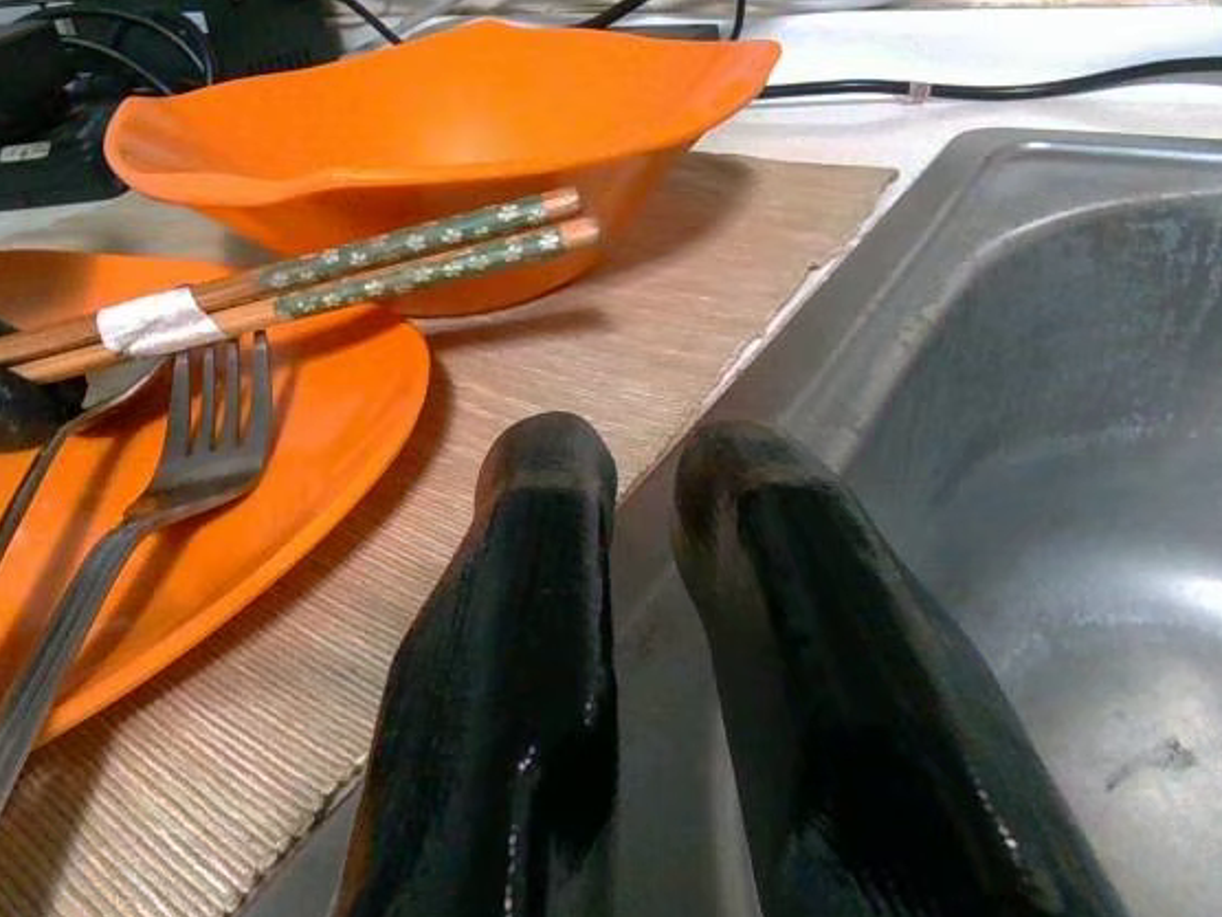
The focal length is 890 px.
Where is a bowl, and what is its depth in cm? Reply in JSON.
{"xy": [475, 115], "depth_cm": 33.2}
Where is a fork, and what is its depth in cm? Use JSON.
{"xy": [212, 467], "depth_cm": 17.6}
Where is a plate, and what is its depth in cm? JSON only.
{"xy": [348, 368], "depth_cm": 20.2}
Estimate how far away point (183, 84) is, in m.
0.47
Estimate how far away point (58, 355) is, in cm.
19.6
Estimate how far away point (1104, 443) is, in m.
0.31
